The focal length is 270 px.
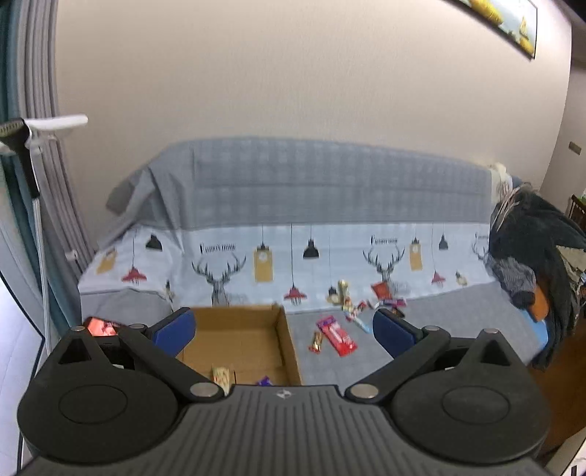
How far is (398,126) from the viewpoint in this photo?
0.96 meters

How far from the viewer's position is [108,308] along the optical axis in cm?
55.2

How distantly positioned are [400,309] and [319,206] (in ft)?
1.52

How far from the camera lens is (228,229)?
86.2 centimetres

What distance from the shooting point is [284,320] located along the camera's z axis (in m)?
0.68

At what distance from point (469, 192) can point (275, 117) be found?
913 mm

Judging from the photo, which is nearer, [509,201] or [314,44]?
[314,44]

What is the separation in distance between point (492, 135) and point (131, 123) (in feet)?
5.37

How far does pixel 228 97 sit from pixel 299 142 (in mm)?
288

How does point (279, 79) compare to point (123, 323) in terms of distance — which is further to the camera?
point (279, 79)

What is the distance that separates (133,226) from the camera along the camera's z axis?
2.646 ft

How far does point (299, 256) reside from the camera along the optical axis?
3.045 feet

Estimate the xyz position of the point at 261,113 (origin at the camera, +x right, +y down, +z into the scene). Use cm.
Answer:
(-8.3, -44.9, 85.8)

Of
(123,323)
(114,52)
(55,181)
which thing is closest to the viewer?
(123,323)

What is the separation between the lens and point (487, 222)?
43.09 inches

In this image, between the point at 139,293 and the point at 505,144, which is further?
the point at 505,144

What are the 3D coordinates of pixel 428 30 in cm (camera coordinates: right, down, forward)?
(58.6, -88.1, 74.4)

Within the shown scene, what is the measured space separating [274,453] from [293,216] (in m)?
0.87

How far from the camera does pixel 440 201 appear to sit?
1.00 m

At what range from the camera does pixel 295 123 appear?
899mm

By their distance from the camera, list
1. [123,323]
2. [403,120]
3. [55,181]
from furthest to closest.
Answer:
1. [403,120]
2. [55,181]
3. [123,323]

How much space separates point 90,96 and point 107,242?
54.3 cm

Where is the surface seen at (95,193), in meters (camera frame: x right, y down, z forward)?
(-0.766, -0.206, 0.890)
